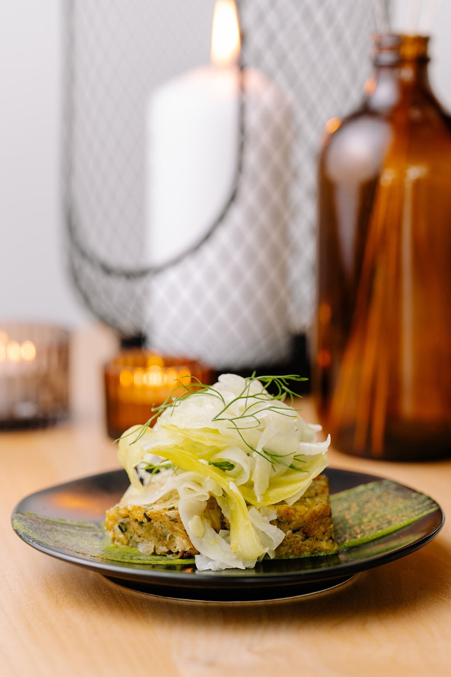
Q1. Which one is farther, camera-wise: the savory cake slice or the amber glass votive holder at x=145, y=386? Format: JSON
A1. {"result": "amber glass votive holder"}

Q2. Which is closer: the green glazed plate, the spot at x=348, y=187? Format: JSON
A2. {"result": "green glazed plate"}

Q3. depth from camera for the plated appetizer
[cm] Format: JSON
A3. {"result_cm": 62.5}

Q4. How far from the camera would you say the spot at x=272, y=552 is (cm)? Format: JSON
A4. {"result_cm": 61.2}

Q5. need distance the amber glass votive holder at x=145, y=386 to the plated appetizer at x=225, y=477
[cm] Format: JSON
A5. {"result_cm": 29.7}

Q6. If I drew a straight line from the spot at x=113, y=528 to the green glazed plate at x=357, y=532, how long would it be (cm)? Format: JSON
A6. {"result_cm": 12.0}

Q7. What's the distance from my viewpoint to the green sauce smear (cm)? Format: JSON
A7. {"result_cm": 67.2}

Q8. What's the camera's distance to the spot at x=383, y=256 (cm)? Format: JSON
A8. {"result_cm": 85.2}

